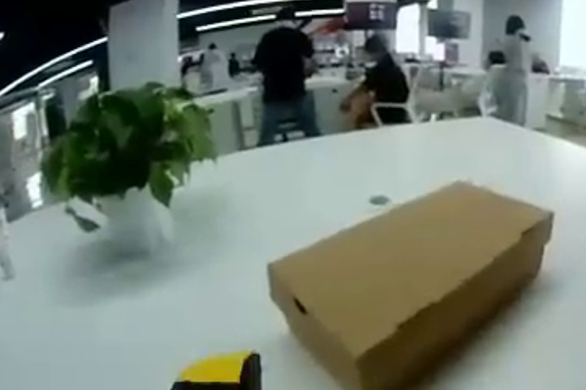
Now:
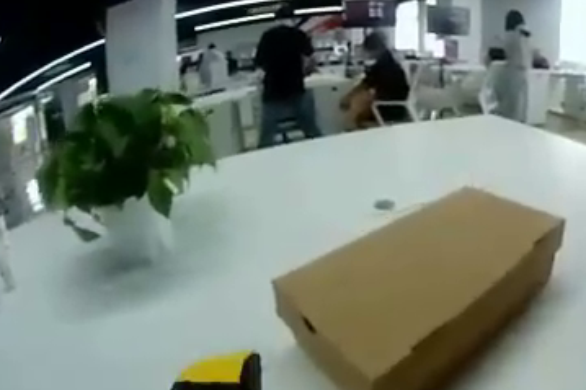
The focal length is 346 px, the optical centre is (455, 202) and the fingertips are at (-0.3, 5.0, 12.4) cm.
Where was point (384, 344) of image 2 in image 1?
[371, 324]
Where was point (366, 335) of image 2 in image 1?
[354, 314]
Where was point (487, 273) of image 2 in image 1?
[475, 259]
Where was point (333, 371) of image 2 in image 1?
[323, 354]
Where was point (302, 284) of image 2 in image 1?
[296, 268]
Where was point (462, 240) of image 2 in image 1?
[452, 229]
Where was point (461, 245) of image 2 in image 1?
[450, 234]
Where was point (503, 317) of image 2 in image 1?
[492, 305]
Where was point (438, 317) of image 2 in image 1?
[424, 297]
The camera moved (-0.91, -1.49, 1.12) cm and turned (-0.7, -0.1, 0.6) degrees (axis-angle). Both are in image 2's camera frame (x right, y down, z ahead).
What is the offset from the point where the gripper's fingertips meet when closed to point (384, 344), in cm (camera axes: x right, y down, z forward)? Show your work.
In image 1: (371, 324)
Lens distortion: too large to triangulate
Estimated depth: about 23.4 cm
Right of the camera: about -5.1 cm
Down from the camera: about 10.3 cm
From the fingertips = (right, down, depth) - fingertips = (-5.1, 10.3, 23.4) - (-0.3, 5.0, 12.4) = (-4.8, 5.3, 11.0) cm
Would closing now pinch that exact spot? no
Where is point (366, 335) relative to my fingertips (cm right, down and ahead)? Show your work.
In image 1: (354, 314)
Lens distortion: too large to triangulate
Estimated depth: about 24.0 cm
Right of the camera: about -6.7 cm
Down from the camera: about 10.0 cm
From the fingertips = (right, down, depth) - fingertips = (-6.7, 10.0, 24.0) - (-0.3, 5.0, 12.4) = (-6.4, 5.0, 11.6) cm
Would closing now pinch that exact spot? no
